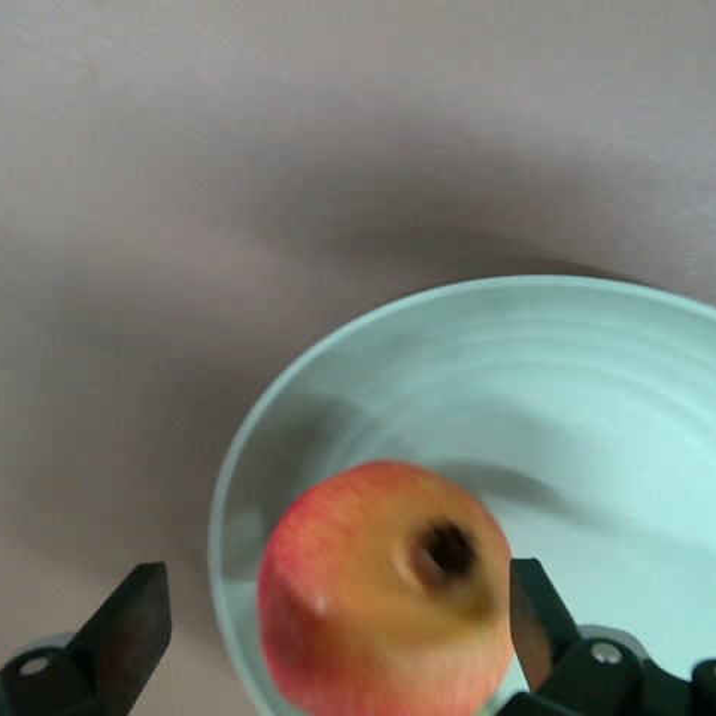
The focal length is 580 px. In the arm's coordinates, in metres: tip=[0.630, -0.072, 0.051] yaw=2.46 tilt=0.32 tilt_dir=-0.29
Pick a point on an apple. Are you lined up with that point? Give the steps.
Apple: pixel (387, 591)
Going straight down, the gripper lands at: (340, 570)
Gap right in the picture ≈ 0.016 m
Gap up in the picture ≈ 0.000 m
Picture right, in the arm's axes = (cos(yaw), sin(yaw)) = (cos(2.46), sin(2.46)) = (-0.777, 0.630)
Picture up, in the arm's axes = (-sin(yaw), cos(yaw)) = (-0.630, -0.777)
Move = gap right × picture right + gap up × picture up = 0.016 × (-0.777, 0.630) + 0.000 × (-0.630, -0.777) = (-0.012, 0.010) m
Goal = tip + move = (0.630, -0.072) + (-0.012, 0.010) = (0.618, -0.062) m
Distance to move = √((-0.012)² + 0.010²) = 0.016 m
Lined up (within 0.02 m)? 0.016 < 0.02, so yes
